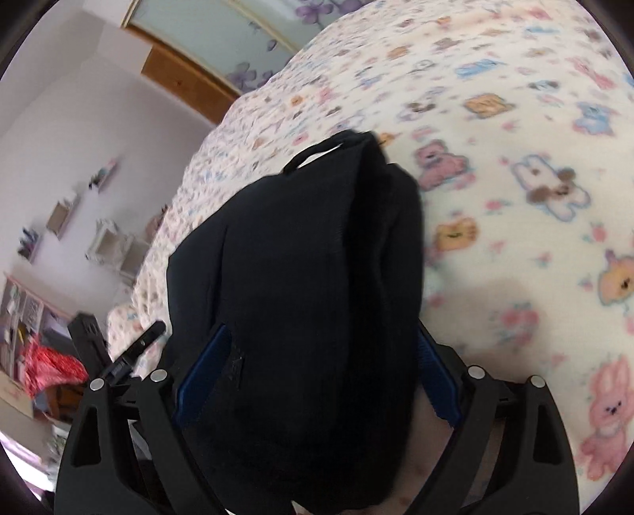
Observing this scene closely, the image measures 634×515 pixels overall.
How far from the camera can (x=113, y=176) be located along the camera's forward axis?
6.347 feet

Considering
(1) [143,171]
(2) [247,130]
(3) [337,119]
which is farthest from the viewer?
(1) [143,171]

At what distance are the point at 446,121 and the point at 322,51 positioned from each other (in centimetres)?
82.1

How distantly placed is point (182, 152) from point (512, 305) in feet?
11.440

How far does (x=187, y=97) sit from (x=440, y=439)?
387.9 centimetres

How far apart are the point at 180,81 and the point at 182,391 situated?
12.257 feet

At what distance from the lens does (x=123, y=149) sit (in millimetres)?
2017

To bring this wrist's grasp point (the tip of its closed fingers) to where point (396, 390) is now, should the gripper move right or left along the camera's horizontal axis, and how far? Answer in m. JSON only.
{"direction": "right", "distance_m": 0.030}

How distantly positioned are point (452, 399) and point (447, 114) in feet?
0.573

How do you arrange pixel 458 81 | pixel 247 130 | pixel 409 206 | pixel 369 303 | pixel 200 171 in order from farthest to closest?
pixel 200 171, pixel 247 130, pixel 458 81, pixel 409 206, pixel 369 303

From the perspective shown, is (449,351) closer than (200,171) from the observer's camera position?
Yes

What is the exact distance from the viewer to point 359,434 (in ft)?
0.254

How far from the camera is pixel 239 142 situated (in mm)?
591

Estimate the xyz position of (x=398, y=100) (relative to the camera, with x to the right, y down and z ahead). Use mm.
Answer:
(75, -147, 183)

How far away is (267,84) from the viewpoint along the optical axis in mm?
901

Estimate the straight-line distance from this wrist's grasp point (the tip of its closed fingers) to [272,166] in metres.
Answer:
0.248

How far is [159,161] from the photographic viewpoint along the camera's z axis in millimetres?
2402

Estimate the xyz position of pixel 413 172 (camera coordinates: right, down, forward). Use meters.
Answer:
(0.060, -0.055, 0.140)

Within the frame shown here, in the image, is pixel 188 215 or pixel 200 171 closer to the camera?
pixel 188 215

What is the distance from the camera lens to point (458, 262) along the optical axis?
0.097 metres

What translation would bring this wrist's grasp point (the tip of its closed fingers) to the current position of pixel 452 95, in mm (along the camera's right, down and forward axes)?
(105, -165, 9)

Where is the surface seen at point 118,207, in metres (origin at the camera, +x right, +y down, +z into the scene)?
(-2.178, -0.561, 1.977)

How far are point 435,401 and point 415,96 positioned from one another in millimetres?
224

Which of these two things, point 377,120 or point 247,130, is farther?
point 247,130

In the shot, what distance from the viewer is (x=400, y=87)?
0.190m

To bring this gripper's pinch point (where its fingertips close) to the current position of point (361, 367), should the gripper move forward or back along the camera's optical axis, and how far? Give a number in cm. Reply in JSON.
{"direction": "back", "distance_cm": 4.4}

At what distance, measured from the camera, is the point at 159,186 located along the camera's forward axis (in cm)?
239.0
